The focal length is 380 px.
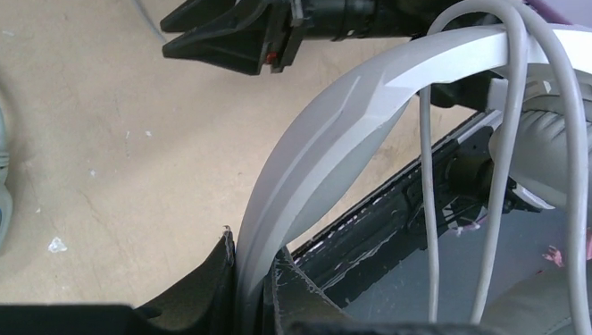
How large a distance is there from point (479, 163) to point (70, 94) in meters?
0.55

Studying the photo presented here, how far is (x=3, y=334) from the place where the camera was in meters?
0.03

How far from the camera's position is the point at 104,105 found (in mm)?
394

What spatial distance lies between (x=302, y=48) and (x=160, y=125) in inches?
7.90

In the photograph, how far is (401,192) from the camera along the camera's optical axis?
586 mm

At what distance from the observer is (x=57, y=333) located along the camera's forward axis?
3.1cm

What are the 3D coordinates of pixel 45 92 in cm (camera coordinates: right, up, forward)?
(-25.0, 7.5, 36.8)

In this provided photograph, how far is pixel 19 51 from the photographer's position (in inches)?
13.94

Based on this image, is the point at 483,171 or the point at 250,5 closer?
the point at 250,5

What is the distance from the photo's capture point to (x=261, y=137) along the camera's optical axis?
1.570 ft

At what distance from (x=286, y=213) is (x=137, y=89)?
0.36 meters

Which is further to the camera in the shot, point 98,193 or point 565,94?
point 98,193

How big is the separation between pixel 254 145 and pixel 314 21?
23.2cm

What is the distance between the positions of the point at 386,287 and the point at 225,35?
463mm

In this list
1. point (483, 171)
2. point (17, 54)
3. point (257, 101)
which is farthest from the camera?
point (483, 171)

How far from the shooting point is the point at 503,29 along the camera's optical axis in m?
0.10

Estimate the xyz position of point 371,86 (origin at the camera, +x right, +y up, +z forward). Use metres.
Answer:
(0.019, 0.021, 0.100)

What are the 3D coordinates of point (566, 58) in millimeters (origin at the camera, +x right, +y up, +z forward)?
(73, 29, 106)

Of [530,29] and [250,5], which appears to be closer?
[530,29]

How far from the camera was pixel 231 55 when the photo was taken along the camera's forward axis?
311 millimetres

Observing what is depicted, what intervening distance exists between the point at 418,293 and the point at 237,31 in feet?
1.72

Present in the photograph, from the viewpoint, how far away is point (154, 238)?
1.428 ft

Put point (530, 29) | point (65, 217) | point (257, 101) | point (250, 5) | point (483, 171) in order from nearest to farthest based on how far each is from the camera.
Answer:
1. point (530, 29)
2. point (250, 5)
3. point (65, 217)
4. point (257, 101)
5. point (483, 171)
